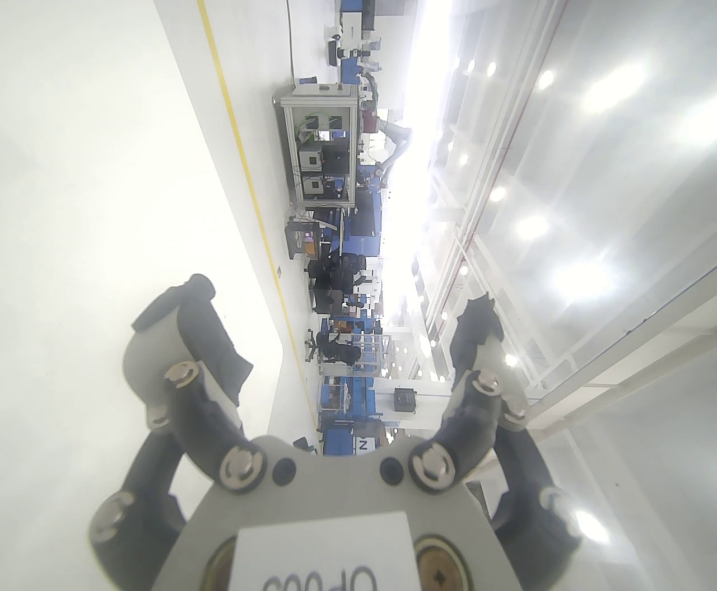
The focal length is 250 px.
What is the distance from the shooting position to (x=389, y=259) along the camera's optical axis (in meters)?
7.486

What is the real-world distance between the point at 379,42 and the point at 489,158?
3809 mm

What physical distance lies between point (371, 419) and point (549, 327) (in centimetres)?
467.8

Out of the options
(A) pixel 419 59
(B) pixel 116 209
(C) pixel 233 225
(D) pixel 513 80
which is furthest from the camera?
(A) pixel 419 59

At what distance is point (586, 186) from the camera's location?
414.9 centimetres

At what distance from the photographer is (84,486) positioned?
0.820 feet

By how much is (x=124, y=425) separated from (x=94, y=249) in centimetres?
20.5

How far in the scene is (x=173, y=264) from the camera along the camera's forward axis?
0.371 m

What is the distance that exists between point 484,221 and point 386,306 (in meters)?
3.645

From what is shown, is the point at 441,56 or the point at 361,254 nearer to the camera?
the point at 361,254

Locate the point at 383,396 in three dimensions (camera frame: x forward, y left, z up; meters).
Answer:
(7.116, -1.103, -2.938)

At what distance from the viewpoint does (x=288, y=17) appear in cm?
307.6

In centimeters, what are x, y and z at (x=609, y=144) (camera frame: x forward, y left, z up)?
(378.4, -401.3, 226.4)

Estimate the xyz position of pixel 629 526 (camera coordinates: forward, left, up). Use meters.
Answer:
(3.715, -4.244, -3.475)

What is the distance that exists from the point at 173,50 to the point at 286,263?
2.274 m

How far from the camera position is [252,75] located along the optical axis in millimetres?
2179

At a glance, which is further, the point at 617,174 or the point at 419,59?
the point at 419,59

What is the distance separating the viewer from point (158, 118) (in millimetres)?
335

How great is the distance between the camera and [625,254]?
3584mm

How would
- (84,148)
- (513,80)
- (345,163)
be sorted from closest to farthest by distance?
(84,148)
(345,163)
(513,80)

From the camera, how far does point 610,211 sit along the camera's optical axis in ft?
12.347

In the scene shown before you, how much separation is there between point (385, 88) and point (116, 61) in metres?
7.837

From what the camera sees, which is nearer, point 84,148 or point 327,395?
point 84,148
